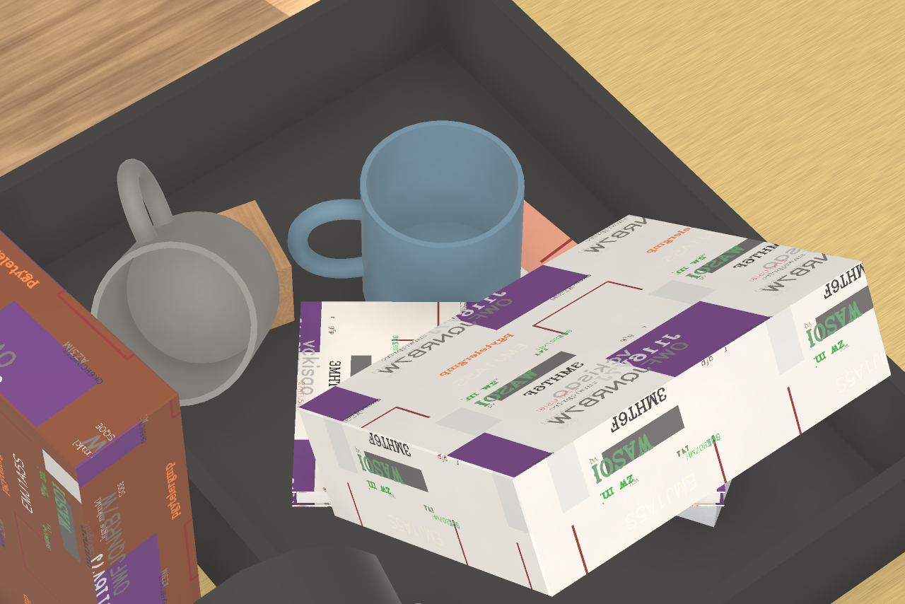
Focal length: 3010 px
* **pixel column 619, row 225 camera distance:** 1.43 metres.
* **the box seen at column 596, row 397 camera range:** 1.26 metres.
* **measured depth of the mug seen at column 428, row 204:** 1.54 metres.
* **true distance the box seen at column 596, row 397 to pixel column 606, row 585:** 0.19 metres.
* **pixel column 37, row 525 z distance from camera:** 1.29 metres.
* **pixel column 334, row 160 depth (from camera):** 1.58 metres.
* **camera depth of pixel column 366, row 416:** 1.31 metres.
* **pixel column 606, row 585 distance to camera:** 1.42 metres.
